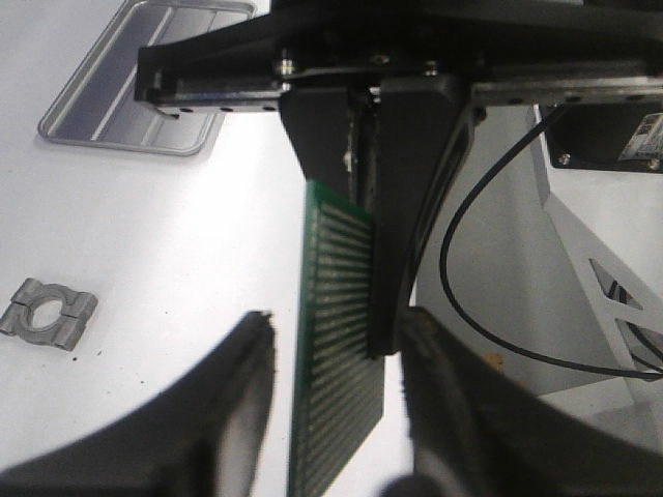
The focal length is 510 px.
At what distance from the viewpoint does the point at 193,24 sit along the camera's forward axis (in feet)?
1.808

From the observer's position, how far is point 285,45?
141 millimetres

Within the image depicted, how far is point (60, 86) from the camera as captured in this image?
1.605 ft

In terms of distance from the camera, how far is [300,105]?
0.450 ft

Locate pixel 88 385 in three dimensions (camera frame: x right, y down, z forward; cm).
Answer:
(-15.0, 9.9, 31.6)

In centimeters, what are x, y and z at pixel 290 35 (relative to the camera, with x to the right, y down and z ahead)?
(-1.1, -5.2, 13.9)

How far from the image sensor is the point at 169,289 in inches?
14.05

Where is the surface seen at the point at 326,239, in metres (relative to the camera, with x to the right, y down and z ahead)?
(-0.001, 0.003, 0.104)

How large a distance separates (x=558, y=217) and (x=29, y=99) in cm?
48.3

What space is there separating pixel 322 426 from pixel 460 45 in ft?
0.312

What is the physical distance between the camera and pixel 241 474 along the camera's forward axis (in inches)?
3.67

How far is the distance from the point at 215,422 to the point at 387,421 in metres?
0.247

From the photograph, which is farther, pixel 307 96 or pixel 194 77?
pixel 194 77

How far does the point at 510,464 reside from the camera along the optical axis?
0.067 meters

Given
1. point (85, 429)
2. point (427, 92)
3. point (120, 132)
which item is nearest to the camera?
point (427, 92)

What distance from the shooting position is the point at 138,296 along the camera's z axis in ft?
1.159

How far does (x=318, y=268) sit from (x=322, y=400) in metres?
0.028

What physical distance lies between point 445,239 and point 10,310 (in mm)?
319

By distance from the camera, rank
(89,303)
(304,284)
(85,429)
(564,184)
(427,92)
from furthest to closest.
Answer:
(564,184)
(89,303)
(85,429)
(427,92)
(304,284)

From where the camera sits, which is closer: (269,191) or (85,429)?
(85,429)

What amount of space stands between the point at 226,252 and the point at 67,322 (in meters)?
0.111

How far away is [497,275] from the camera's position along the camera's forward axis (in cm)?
117.3

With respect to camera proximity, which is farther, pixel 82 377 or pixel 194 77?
pixel 82 377
